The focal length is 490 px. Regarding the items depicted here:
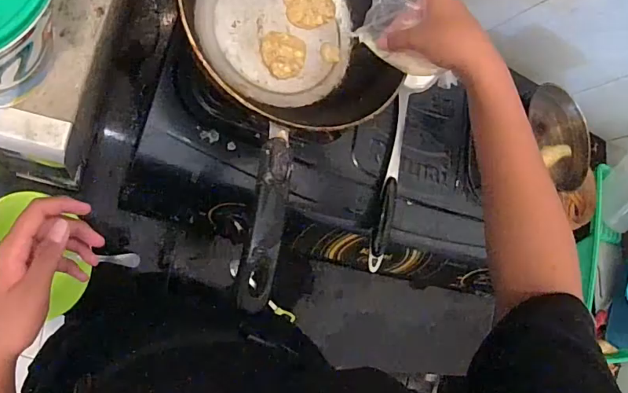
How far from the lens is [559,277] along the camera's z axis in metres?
0.40

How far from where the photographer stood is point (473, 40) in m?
0.42

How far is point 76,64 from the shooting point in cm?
34.5

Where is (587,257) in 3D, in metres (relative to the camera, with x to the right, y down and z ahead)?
(0.581, 0.138, 0.903)

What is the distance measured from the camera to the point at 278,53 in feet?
1.80

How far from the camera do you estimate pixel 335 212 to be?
2.089 ft

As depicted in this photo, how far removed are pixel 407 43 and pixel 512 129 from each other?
0.485ft

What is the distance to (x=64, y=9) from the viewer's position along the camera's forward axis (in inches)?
13.49

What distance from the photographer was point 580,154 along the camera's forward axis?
0.73 metres

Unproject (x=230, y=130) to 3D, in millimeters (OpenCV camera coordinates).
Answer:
(-95, -76, 547)

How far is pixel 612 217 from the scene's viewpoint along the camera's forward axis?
36.98 inches

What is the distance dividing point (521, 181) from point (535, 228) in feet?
0.14

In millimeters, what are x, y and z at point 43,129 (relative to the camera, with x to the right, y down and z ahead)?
(-210, -50, 331)

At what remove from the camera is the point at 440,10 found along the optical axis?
44.3 centimetres
